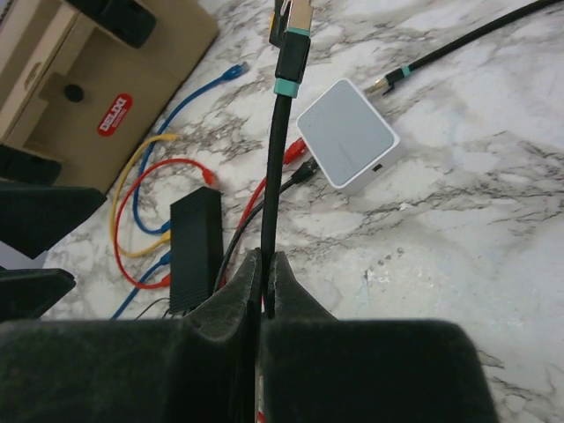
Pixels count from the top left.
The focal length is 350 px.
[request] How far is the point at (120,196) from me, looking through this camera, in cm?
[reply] 59.2
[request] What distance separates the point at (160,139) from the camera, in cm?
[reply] 56.2
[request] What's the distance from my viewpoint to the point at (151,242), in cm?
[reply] 49.6
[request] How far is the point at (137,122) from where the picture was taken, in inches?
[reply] 22.2
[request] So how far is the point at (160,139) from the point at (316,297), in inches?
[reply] 15.5
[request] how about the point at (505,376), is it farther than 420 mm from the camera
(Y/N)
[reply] N
